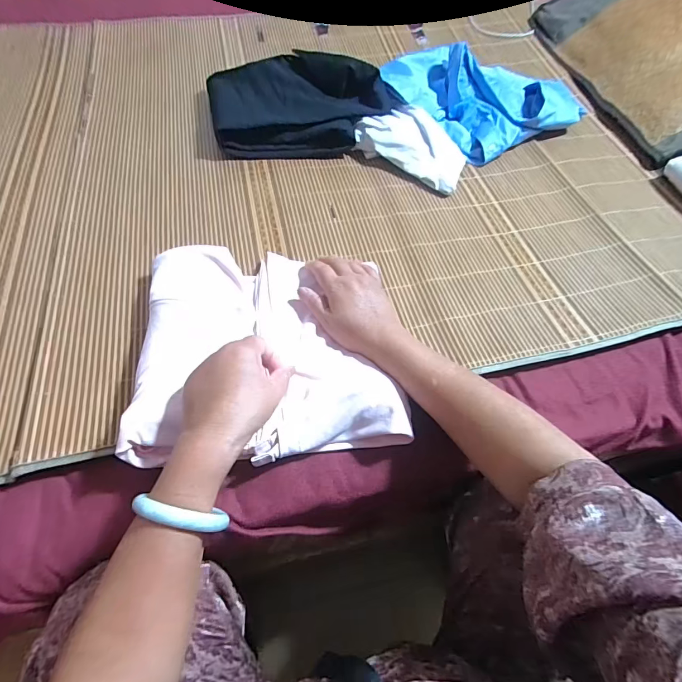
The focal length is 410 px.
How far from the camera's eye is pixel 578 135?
82.2cm

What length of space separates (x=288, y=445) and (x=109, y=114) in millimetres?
719

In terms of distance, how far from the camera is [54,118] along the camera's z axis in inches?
28.12

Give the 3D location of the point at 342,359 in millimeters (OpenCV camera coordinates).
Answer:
(2, 21, 466)

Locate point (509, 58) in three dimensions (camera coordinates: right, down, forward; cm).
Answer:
(40.0, -67.3, 96.5)

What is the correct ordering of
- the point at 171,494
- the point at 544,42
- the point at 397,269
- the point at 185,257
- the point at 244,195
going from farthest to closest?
the point at 544,42, the point at 244,195, the point at 397,269, the point at 185,257, the point at 171,494

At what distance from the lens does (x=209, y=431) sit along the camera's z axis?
32.5cm

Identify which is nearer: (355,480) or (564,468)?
(564,468)

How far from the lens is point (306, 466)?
0.423 m

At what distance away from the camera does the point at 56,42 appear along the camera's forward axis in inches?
32.94

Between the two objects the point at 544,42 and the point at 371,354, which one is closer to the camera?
the point at 371,354

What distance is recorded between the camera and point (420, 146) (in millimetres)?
698

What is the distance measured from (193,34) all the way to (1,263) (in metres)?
0.707

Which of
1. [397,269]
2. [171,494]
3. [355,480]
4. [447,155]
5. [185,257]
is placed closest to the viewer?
[171,494]

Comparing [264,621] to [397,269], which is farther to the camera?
[264,621]

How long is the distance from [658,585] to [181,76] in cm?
103.8

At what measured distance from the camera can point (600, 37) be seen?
2.945ft

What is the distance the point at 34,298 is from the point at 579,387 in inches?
26.97

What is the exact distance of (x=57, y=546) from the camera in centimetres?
37.7

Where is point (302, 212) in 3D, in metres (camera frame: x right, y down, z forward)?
(-0.060, -0.200, 0.630)

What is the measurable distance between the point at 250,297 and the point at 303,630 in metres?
0.591

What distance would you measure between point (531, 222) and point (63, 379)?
68.8 centimetres

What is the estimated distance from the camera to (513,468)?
347mm
